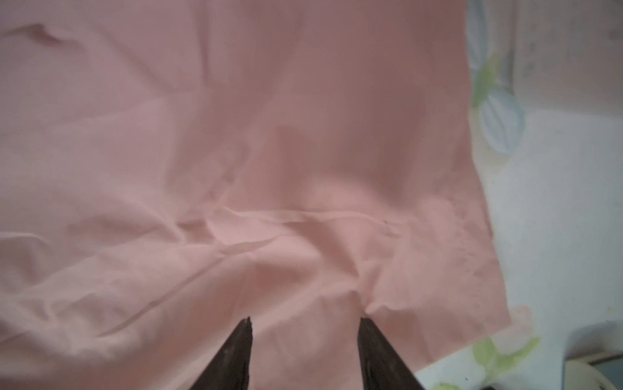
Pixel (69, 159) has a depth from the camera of 5.7 inches.
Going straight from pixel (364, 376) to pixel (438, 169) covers 5.3 inches.
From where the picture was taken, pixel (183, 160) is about 5.8 inches away.
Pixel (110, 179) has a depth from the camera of 5.8 inches.
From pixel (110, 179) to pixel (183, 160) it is 2.0 inches.
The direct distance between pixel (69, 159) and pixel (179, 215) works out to 3.1 inches.
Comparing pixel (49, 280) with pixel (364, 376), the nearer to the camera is pixel (364, 376).
